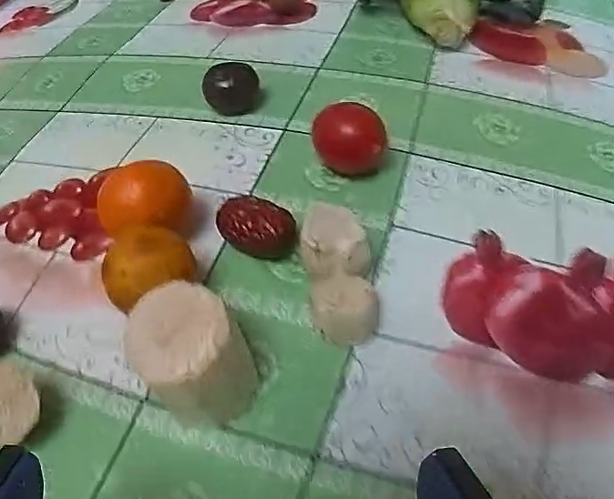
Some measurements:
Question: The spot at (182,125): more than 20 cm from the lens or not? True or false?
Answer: true

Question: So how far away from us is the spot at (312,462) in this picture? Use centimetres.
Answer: Close to 15.4 cm.

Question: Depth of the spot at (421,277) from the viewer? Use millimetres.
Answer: Approximately 197 mm.

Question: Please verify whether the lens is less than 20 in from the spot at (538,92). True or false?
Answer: true

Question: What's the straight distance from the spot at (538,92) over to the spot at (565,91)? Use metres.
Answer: About 0.018 m, straight-line.

